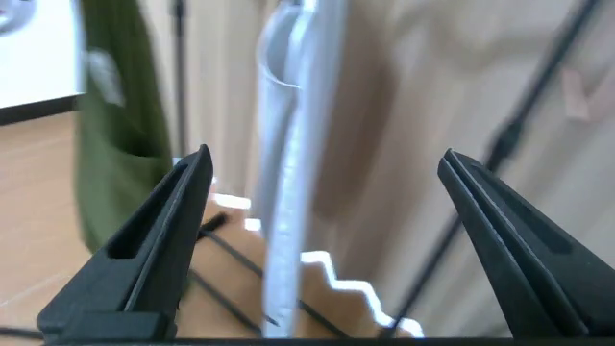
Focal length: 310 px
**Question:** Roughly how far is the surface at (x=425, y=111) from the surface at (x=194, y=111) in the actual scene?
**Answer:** around 816 mm

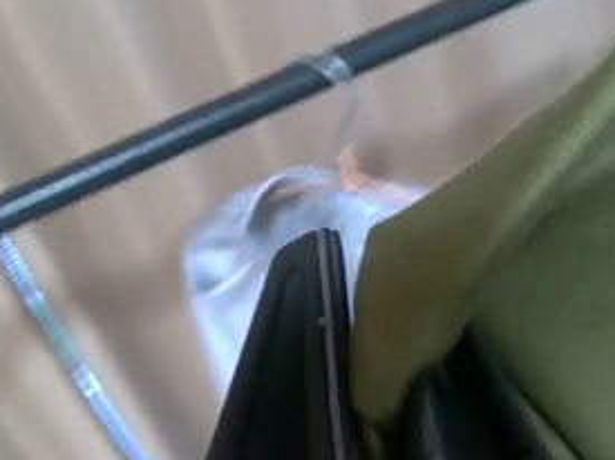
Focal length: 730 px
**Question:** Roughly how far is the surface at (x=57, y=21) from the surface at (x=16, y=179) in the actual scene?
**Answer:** around 148 mm

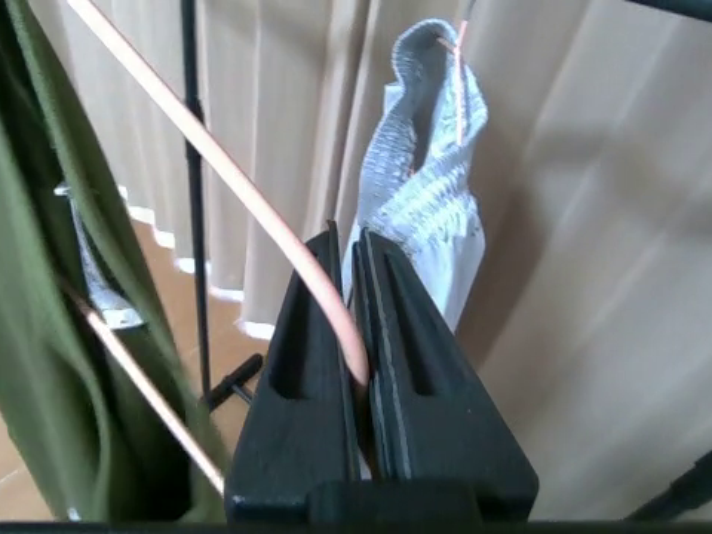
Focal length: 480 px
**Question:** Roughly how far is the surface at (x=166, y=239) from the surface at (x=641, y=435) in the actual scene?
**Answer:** around 1242 mm

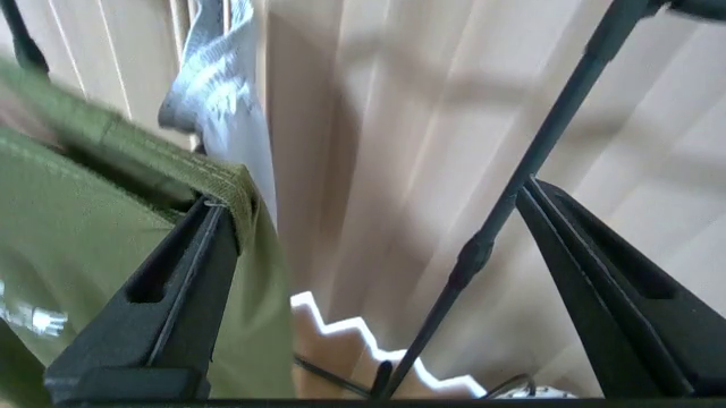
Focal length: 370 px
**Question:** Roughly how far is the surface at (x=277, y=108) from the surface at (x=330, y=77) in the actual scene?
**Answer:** around 145 mm

